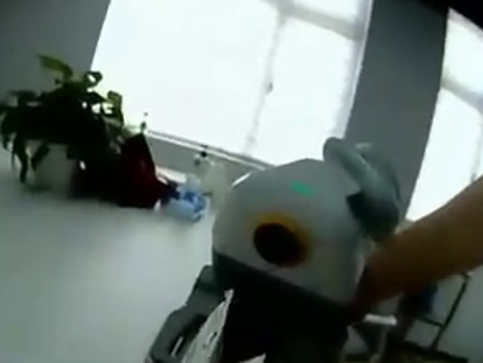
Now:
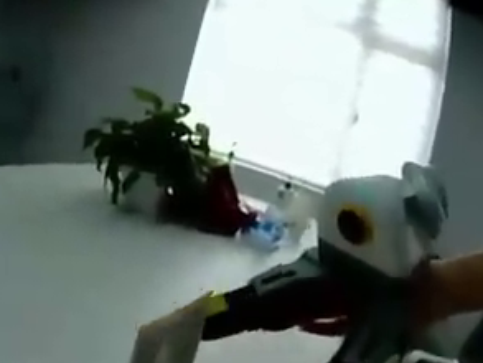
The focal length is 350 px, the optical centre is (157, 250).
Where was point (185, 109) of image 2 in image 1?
[96, 77]
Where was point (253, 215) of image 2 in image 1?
[172, 185]
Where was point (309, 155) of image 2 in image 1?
[224, 123]
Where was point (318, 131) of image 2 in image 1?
[232, 99]
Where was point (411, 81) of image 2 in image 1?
[330, 51]
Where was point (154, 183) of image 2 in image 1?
[65, 157]
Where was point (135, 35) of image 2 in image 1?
[44, 8]
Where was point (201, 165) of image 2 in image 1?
[116, 135]
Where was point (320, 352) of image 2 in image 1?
hidden
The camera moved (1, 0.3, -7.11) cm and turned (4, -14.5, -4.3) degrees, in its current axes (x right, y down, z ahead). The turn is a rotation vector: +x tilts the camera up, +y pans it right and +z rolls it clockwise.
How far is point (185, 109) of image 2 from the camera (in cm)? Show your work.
Match in image 1: (96, 77)
Lens distortion: too large to triangulate
Depth ≈ 101.3 cm
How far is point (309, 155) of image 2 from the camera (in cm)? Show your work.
Match in image 1: (224, 123)
Lens distortion: too large to triangulate
Depth ≈ 214.8 cm
